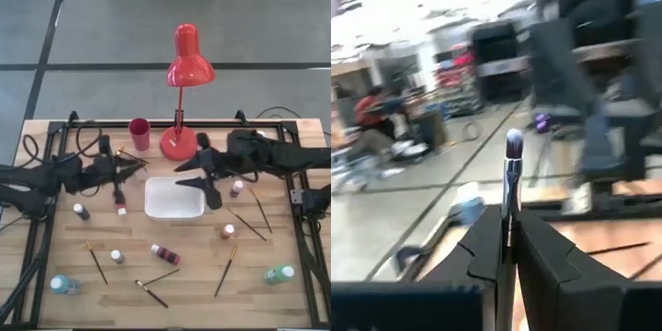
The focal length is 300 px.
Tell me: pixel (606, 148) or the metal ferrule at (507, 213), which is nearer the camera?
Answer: the metal ferrule at (507, 213)
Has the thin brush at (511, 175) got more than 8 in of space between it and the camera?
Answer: no
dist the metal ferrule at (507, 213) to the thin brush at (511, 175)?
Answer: ~0.5 in
